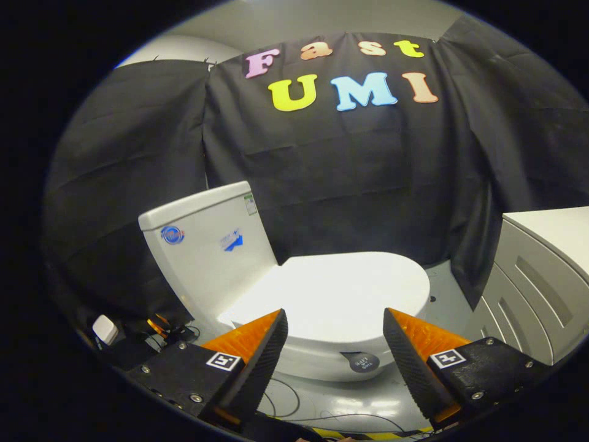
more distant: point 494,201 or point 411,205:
Point 411,205
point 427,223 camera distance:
94.0 centimetres
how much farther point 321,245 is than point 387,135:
28.8 centimetres
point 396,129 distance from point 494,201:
65.8 centimetres
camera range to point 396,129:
85.2 centimetres
